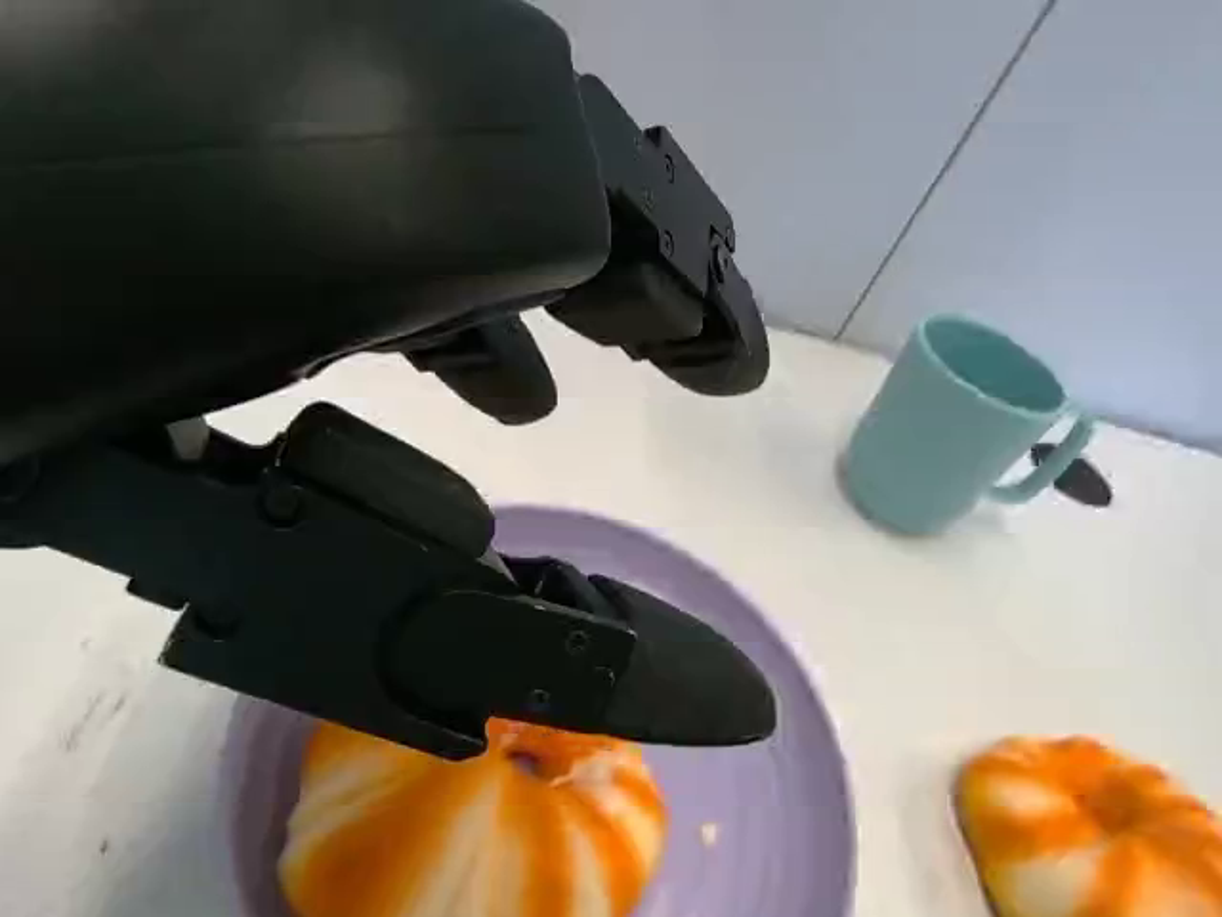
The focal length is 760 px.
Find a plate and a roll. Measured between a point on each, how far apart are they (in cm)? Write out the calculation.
Plate: at (755, 841), depth ~ 25.7 cm
Roll: at (480, 828), depth ~ 19.4 cm
Difference across the image ~ 9.0 cm
Depth difference = 25.7 - 19.4 = 6.3 cm
Straight-line distance = sqrt(difference across the image**2 + depth difference**2) = sqrt(9.0**2 + 6.3**2) = 11.0 cm
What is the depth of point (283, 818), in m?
0.214
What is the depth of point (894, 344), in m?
0.537
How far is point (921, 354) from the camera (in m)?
0.357
